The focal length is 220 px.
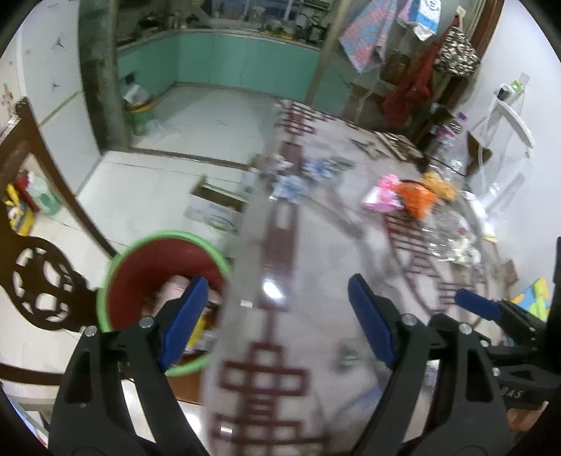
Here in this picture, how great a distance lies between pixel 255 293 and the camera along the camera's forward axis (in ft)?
0.849

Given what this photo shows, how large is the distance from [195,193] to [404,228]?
915 millimetres

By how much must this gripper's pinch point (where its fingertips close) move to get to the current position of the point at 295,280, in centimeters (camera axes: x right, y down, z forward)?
(2.1, 4.6, 15.1)

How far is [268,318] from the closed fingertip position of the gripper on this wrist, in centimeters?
14.2

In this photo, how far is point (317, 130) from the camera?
531mm

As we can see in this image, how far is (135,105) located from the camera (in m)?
1.226

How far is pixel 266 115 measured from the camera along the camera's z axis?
1980 mm

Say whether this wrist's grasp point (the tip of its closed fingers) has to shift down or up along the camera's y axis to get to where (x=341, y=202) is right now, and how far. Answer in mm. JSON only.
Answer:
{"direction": "up", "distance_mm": 68}

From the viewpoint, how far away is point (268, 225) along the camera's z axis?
0.323 meters

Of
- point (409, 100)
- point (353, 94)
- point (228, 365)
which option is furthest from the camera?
point (353, 94)

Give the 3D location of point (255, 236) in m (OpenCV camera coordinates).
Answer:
(-0.034, 0.024, 0.310)

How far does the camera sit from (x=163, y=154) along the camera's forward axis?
1363mm

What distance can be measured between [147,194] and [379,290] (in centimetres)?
131.5

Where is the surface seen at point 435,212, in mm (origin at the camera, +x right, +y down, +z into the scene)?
(424, -22, 476)

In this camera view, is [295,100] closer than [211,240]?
No

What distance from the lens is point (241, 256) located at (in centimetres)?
30.0

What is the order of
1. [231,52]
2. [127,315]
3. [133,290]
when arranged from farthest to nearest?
[231,52], [133,290], [127,315]

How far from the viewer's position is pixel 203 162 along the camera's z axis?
4.599 feet

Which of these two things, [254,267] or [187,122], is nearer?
[254,267]

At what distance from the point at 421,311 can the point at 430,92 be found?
3.283 ft

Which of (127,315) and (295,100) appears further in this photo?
(295,100)

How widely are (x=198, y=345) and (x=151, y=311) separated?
0.439ft

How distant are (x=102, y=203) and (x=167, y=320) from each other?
1443 mm

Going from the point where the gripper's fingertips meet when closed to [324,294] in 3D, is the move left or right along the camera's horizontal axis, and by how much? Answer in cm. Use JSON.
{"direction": "right", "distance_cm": 6.2}

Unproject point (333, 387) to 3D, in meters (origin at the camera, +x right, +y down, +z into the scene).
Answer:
(0.068, 0.209, 0.204)

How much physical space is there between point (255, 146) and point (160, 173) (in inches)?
29.53

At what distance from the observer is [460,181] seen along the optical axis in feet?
1.595
